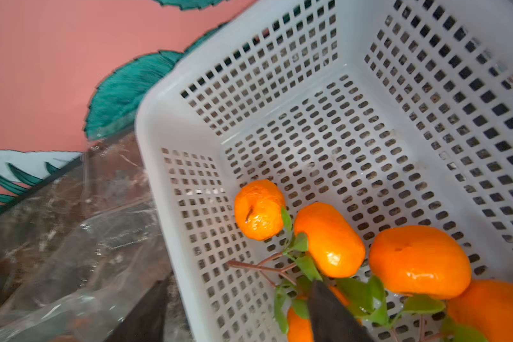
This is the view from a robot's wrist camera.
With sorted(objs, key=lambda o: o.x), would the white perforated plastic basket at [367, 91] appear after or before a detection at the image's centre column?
after
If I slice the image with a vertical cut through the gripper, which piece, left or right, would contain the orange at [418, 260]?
right
